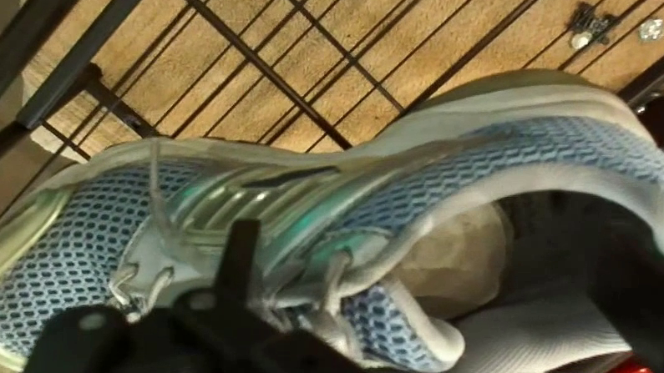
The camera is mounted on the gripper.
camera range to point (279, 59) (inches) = 21.4
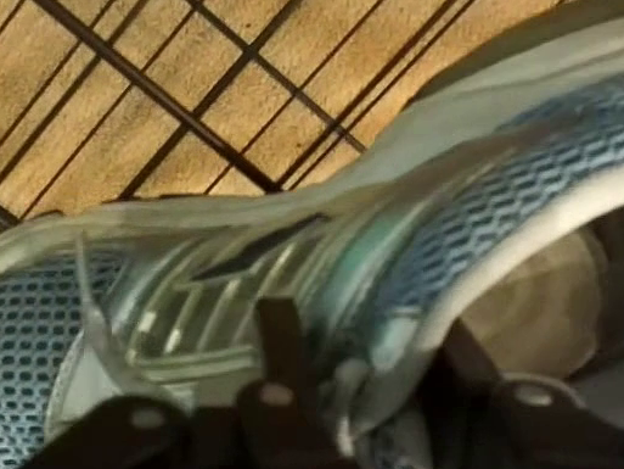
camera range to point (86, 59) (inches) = 20.7
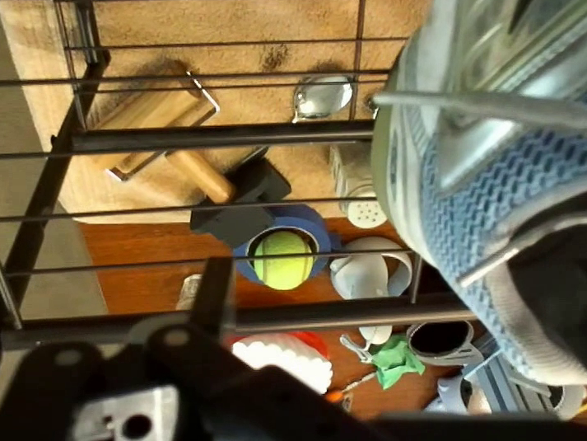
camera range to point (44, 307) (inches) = 70.1
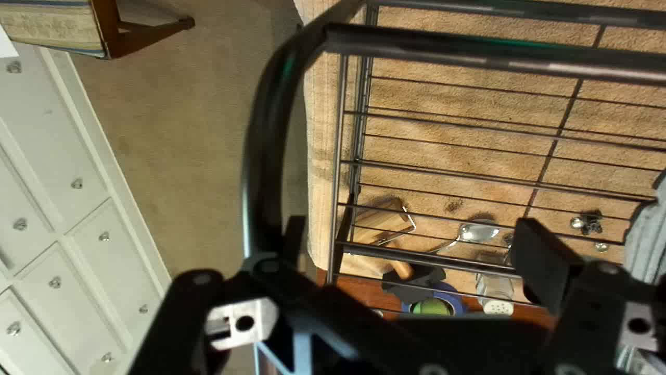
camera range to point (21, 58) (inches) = 48.5
